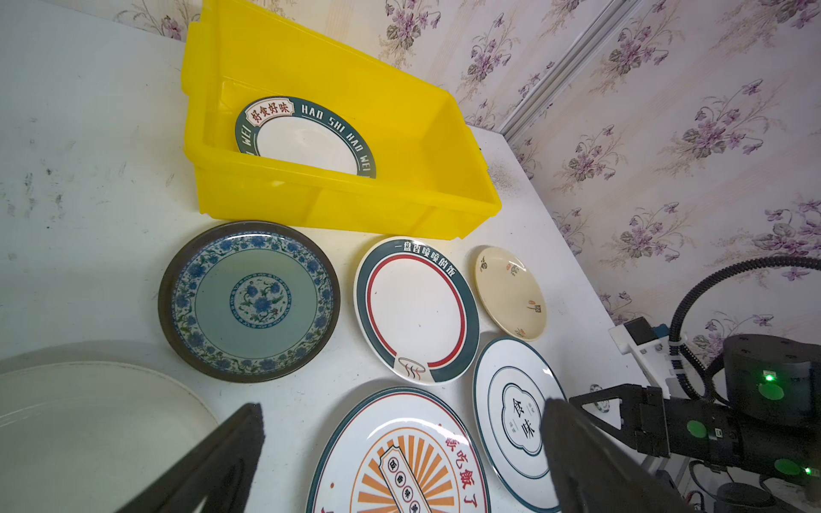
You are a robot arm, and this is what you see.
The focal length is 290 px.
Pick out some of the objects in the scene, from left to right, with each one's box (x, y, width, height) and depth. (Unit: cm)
- blue floral plate: [158, 221, 182, 161]; 27.3 cm
- yellow plastic bin: [182, 0, 319, 239]; 51.6 cm
- white plate with green rim: [235, 96, 141, 82]; 39.7 cm
- large white plate: [307, 387, 183, 126]; 27.8 cm
- white plate with black rim: [354, 237, 125, 148]; 36.4 cm
- white plate with black rim: [473, 337, 93, 176]; 39.2 cm
- small beige plate: [475, 247, 72, 94]; 48.1 cm

